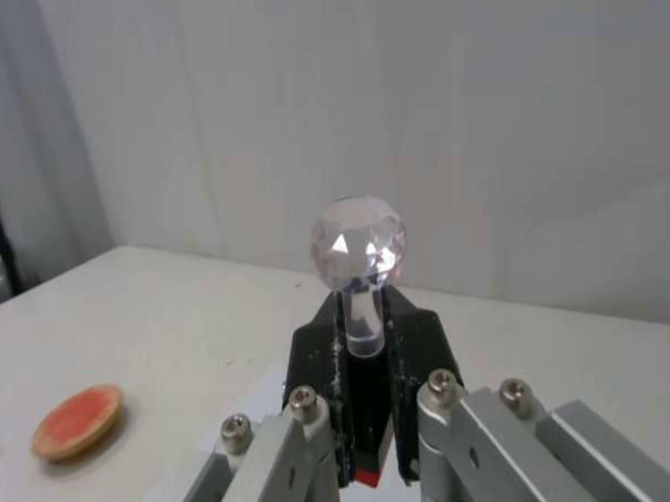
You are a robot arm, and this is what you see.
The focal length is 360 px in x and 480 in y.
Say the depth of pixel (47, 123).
77.3 cm
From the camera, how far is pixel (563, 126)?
32.0 cm
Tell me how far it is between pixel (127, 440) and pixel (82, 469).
3.5 cm
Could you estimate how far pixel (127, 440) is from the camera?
32.4 cm
